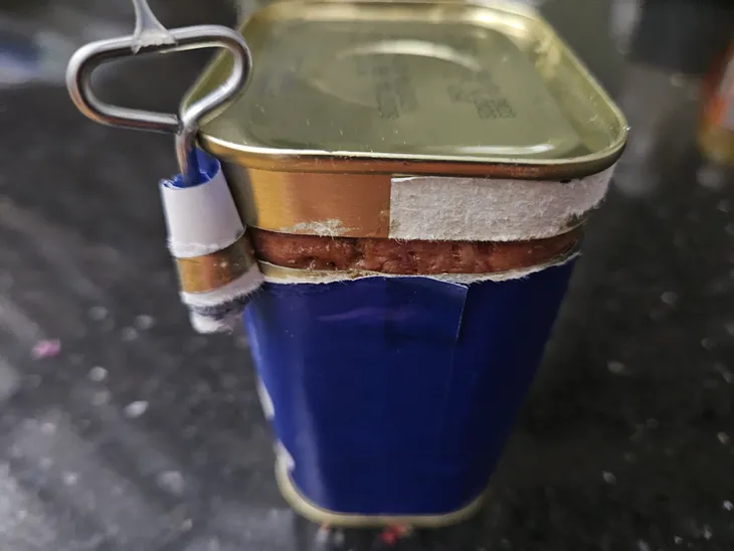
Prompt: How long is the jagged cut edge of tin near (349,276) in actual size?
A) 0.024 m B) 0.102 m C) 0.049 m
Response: C

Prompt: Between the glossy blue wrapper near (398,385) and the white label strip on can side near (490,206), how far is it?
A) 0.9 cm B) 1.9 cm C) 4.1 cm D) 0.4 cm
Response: C

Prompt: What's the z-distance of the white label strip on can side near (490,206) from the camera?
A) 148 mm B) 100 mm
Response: A

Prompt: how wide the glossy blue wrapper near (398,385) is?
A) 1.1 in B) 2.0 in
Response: B

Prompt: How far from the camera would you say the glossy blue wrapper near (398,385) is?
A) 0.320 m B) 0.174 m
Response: B

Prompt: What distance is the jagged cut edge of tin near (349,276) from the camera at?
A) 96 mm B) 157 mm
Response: B

